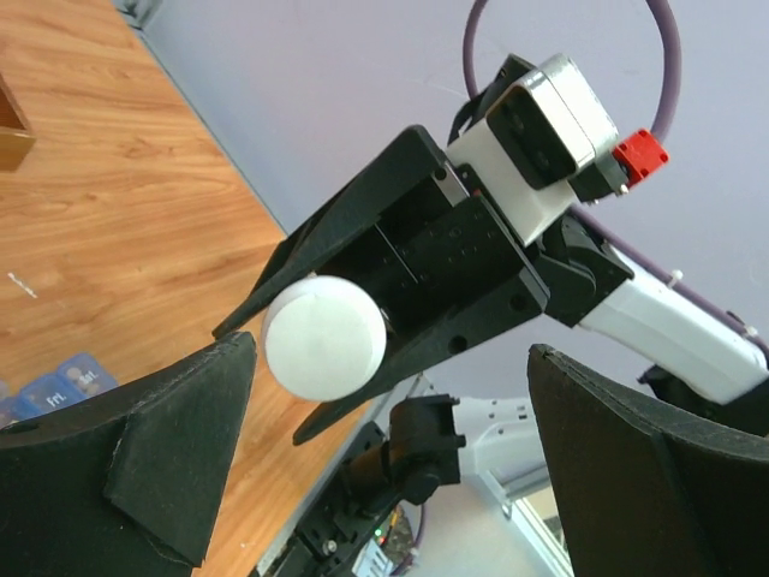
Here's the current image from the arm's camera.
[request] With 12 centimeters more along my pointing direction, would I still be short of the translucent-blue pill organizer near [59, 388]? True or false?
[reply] False
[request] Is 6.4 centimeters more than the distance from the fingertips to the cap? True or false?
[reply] True
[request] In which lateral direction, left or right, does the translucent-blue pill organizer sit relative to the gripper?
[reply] Left
